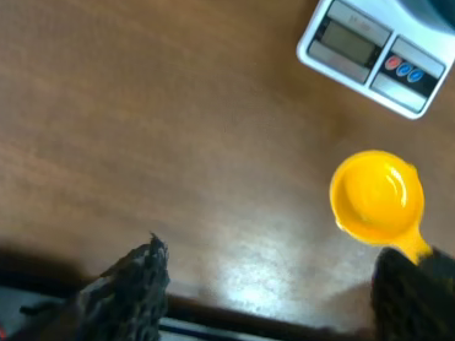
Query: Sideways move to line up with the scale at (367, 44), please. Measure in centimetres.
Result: 8.3 right
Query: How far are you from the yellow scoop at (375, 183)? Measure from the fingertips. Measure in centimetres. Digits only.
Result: 20.6
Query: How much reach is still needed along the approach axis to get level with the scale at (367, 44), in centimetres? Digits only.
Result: 29.1
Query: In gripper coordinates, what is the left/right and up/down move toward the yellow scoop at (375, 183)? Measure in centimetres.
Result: 7.2 right, 9.1 down
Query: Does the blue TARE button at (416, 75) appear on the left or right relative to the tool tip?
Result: right
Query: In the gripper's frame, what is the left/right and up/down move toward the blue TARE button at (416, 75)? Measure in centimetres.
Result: 13.6 right, 5.4 down
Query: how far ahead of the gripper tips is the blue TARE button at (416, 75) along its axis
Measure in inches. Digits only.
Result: 11.9
